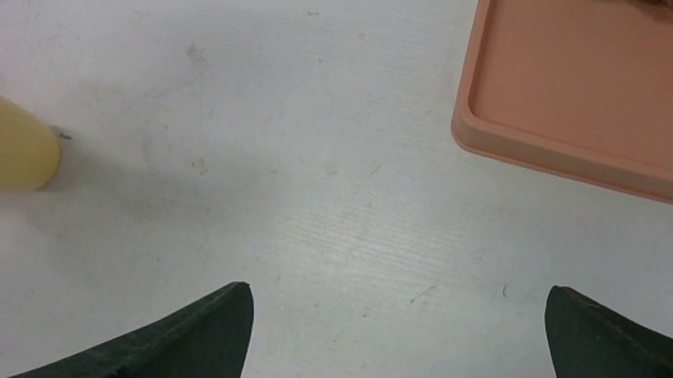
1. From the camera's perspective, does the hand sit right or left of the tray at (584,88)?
left
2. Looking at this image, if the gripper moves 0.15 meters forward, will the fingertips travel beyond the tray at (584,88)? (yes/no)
no
